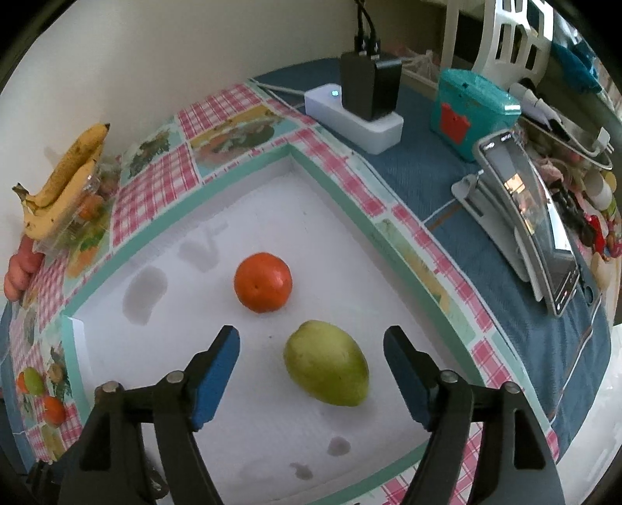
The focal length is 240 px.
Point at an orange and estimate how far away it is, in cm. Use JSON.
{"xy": [262, 282], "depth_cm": 13.2}
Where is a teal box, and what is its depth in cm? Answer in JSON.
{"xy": [471, 107], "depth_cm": 14.6}
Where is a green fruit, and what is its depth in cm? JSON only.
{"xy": [325, 360], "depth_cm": 10.5}
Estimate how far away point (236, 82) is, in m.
0.311
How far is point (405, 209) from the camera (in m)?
0.178
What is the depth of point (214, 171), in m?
0.208
